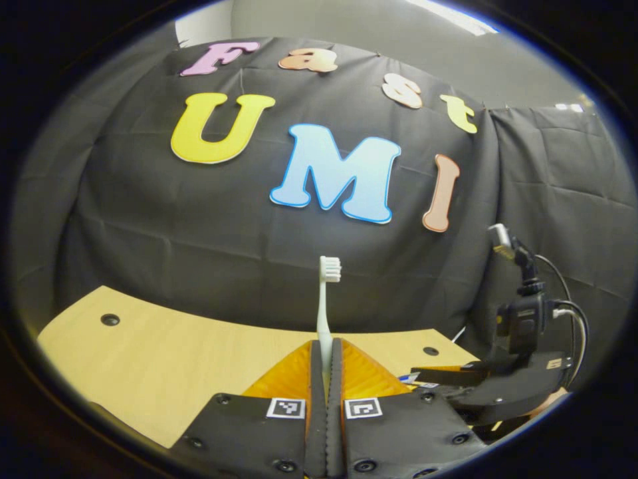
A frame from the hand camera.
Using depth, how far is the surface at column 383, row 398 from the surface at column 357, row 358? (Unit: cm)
4.6 centimeters.
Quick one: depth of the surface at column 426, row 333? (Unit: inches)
26.1 inches.
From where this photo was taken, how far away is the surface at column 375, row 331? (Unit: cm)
71.5 centimeters.
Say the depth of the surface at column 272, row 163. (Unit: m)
0.626 meters.
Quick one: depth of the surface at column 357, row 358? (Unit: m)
0.104 meters.
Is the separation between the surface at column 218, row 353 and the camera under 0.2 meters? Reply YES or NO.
NO.
